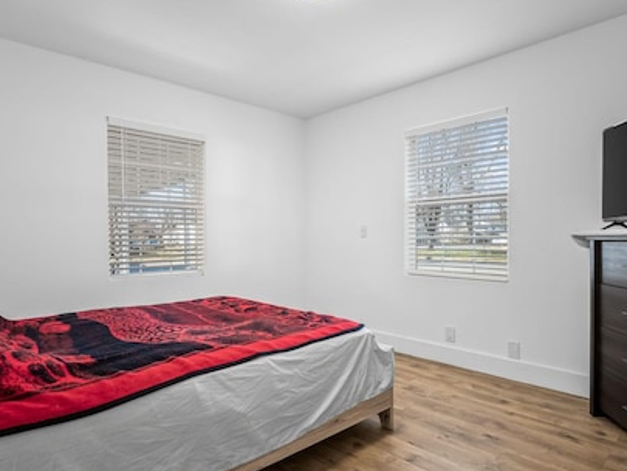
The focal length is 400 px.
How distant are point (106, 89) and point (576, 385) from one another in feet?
13.9

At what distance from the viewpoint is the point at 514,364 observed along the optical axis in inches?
126

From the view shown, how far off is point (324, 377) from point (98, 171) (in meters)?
2.53

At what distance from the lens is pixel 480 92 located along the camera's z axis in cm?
342

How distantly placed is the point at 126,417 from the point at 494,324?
2.92m

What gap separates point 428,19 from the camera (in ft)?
8.94

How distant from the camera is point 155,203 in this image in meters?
3.58

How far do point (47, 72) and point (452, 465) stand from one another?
374 centimetres

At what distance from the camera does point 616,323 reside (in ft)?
7.88

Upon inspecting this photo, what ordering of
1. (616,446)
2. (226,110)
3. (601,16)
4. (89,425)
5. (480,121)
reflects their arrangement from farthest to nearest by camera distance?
(226,110) → (480,121) → (601,16) → (616,446) → (89,425)

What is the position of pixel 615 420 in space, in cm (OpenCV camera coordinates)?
(177, 110, 243)

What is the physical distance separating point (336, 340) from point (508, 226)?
1935 mm

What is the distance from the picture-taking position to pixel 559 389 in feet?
9.70

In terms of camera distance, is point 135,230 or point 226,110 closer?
point 135,230

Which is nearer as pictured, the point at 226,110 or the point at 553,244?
the point at 553,244

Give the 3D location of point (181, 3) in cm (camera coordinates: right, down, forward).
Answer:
(-82, -142, 247)

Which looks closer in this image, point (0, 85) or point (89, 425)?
point (89, 425)

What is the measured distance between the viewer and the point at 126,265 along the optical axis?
3390 mm

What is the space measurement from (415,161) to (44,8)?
3.10 m

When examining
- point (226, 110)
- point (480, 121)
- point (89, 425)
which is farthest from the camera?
point (226, 110)

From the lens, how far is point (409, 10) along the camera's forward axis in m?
2.61

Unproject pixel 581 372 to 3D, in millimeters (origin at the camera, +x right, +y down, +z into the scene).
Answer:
(1863, 964, 2874)

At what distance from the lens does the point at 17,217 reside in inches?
111
